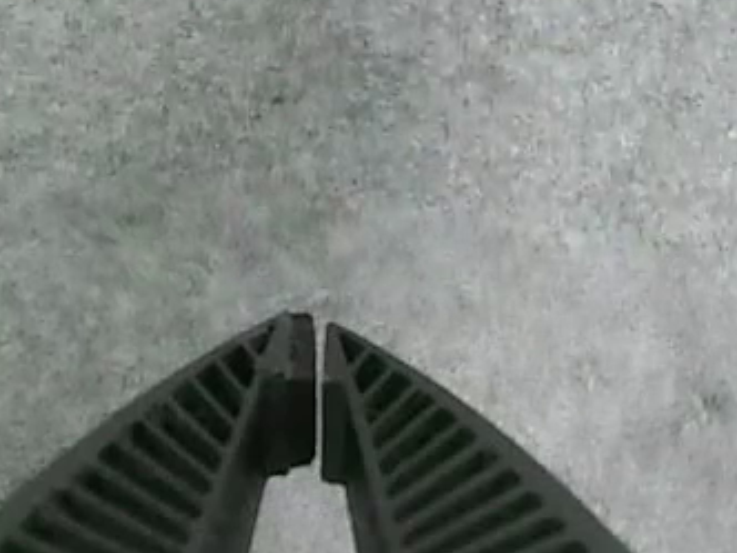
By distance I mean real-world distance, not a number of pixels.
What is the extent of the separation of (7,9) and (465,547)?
228mm

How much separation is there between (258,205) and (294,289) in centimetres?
2.7

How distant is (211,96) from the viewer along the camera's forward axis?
0.945 feet

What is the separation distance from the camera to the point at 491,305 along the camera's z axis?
0.313 m

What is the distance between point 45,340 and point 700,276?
21.2cm

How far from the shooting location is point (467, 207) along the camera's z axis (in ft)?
1.028

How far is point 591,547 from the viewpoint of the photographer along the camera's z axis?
0.092 m

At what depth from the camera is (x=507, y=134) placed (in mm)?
321

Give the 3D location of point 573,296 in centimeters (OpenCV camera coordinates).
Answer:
(6.6, 0.6, 32.3)

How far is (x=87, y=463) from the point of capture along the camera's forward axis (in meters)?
0.102

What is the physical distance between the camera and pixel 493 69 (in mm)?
322

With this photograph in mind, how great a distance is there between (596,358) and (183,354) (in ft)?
0.433

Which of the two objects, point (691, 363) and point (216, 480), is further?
point (691, 363)

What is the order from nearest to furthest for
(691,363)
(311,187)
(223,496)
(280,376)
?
(223,496), (280,376), (311,187), (691,363)

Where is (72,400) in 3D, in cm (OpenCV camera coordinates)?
(-7.7, 3.2, 26.7)

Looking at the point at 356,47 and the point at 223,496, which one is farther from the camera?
the point at 356,47

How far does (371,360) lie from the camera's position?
127 millimetres

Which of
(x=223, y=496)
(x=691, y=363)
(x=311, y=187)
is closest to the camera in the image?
(x=223, y=496)

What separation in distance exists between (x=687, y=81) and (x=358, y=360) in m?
0.263

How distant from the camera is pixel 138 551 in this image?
0.309 ft

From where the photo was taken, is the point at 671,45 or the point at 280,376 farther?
the point at 671,45

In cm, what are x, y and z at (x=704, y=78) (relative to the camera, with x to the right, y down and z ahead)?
(12.0, -7.1, 35.2)
